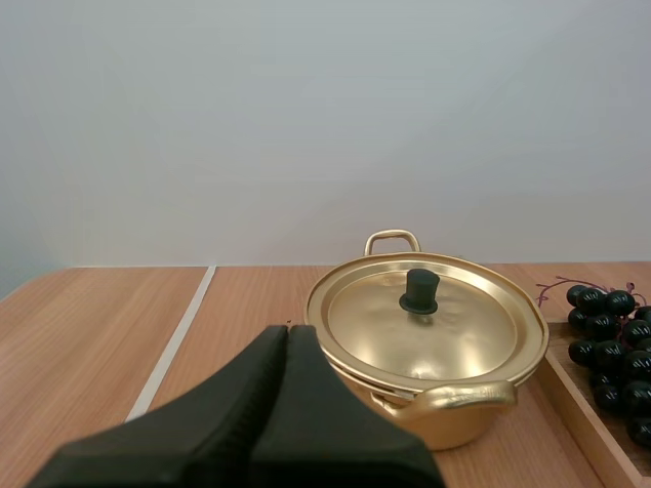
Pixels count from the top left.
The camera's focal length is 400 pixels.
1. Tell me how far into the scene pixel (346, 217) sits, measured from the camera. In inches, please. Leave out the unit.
18.7
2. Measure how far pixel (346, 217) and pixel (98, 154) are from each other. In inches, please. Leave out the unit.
11.3
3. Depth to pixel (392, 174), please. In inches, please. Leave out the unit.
17.7
